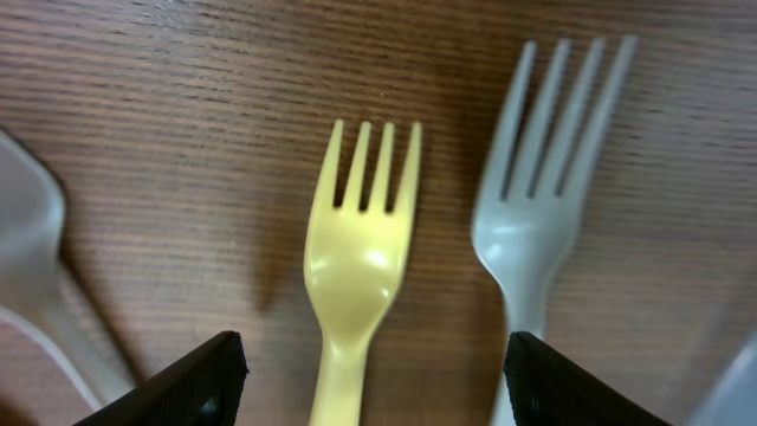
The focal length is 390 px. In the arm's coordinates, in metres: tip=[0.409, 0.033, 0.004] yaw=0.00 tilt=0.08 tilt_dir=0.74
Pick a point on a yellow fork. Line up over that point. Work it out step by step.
Yellow fork: at (360, 260)
Where the gripper would land: (374, 332)
Error right in the picture ≈ -0.004 m
Error up in the picture ≈ 0.021 m
Picture right, in the arm's axes = (cos(yaw), sin(yaw)) = (cos(0.00), sin(0.00)) = (1.000, 0.000)
Picture up, in the arm's axes = (-sin(yaw), cos(yaw)) = (0.000, 1.000)
Move = error right * picture right + error up * picture up = -0.004 * (1.000, 0.000) + 0.021 * (0.000, 1.000) = (-0.004, 0.021) m
Goal = tip + move = (0.409, 0.033) + (-0.004, 0.021) = (0.405, 0.054) m
Length of the move = sqrt((-0.004)^2 + 0.021^2) = 0.021 m
Lined up already (within 0.02 m)? 0.021 >= 0.02, so no
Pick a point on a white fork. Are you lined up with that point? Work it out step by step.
White fork: at (556, 178)
Where the gripper would land: (374, 332)
Error right in the picture ≈ 0.045 m
Error up in the picture ≈ 0.040 m
Picture right, in the arm's axes = (cos(yaw), sin(yaw)) = (cos(0.00), sin(0.00)) = (1.000, 0.000)
Picture up, in the arm's axes = (-sin(yaw), cos(yaw)) = (0.000, 1.000)
Move = error right * picture right + error up * picture up = 0.045 * (1.000, 0.000) + 0.040 * (0.000, 1.000) = (0.045, 0.040) m
Goal = tip + move = (0.409, 0.033) + (0.045, 0.040) = (0.454, 0.073) m
Length of the move = sqrt(0.045^2 + 0.040^2) = 0.060 m
Lined up (within 0.02 m)? 0.060 >= 0.02, so no
